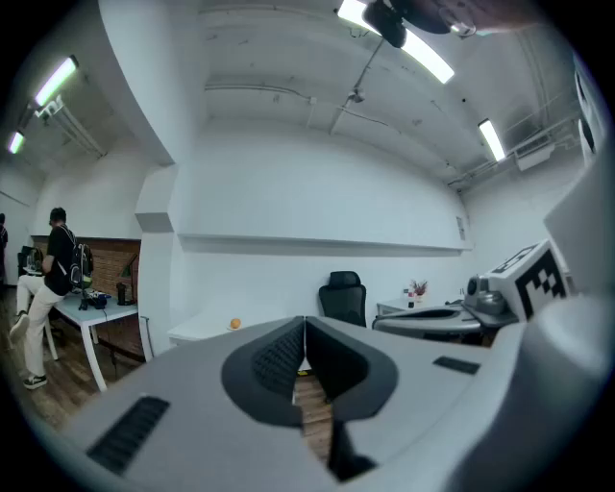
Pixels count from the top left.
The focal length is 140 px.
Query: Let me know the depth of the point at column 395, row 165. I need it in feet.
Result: about 6.7 feet
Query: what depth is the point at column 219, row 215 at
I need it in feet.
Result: about 4.0 feet
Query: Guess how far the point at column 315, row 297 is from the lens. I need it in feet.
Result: about 4.8 feet
